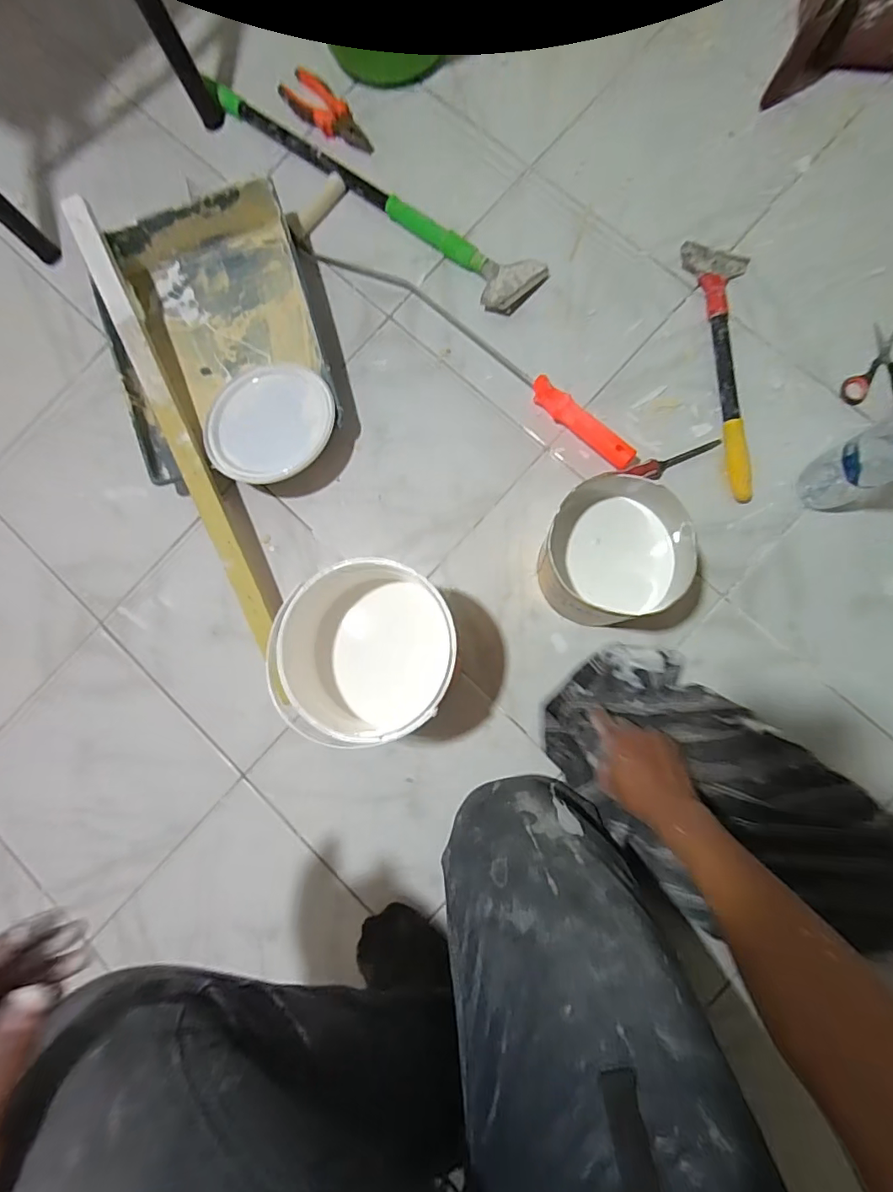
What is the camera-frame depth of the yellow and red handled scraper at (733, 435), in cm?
68.9
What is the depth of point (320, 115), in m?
0.785
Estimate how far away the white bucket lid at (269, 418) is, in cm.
70.9
